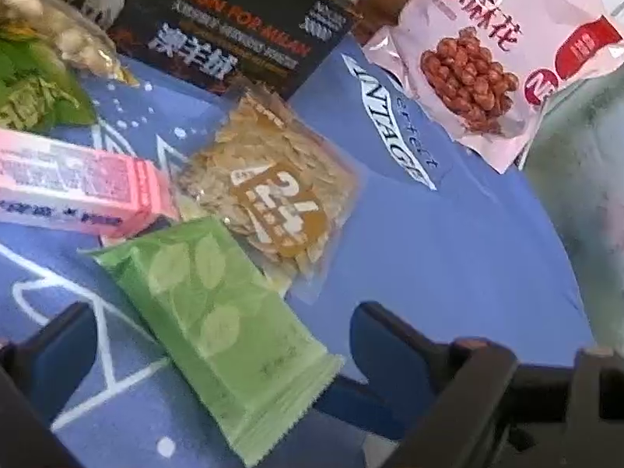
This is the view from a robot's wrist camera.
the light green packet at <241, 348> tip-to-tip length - 7.8cm
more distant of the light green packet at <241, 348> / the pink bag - the pink bag
